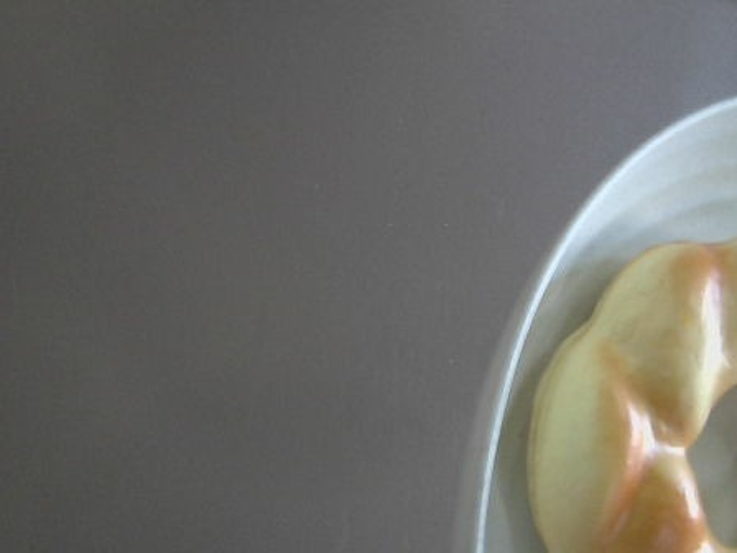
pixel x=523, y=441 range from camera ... 164 millimetres
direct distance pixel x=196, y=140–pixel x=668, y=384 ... 224 millimetres
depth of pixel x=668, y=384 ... 149 millimetres
